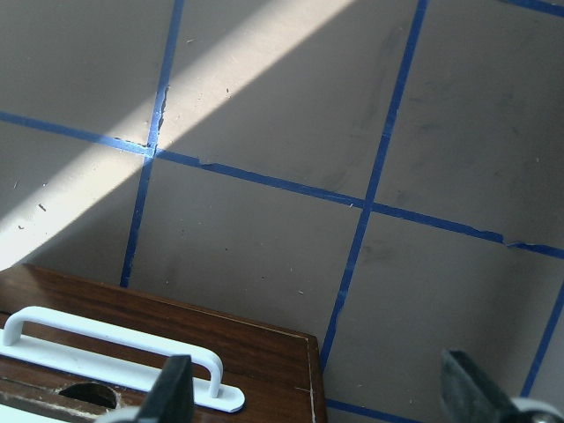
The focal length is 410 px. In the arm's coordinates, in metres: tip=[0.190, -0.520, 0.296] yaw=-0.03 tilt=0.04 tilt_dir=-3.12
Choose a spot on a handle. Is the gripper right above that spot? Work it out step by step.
Handle: at (85, 326)
Going straight down, the gripper lands at: (305, 239)
Offset right in the image ≈ -0.167 m
Offset up in the image ≈ -0.037 m
Image right, in the arm's axes = (cos(yaw), sin(yaw)) = (cos(-0.03), sin(-0.03)) = (1.000, -0.030)
Image up, in the arm's axes = (-sin(yaw), cos(yaw)) = (0.030, 1.000)
Move = offset right · image right + offset up · image up = -0.167 · (1.000, -0.030) + (-0.037) · (0.030, 1.000) = (-0.168, -0.032) m
Goal = tip + move = (0.190, -0.520) + (-0.168, -0.032) = (0.022, -0.552) m
Distance to move = √((-0.168)² + (-0.032)²) = 0.171 m
Lined up (within 0.02 m)? 0.171 ≥ 0.02, so no
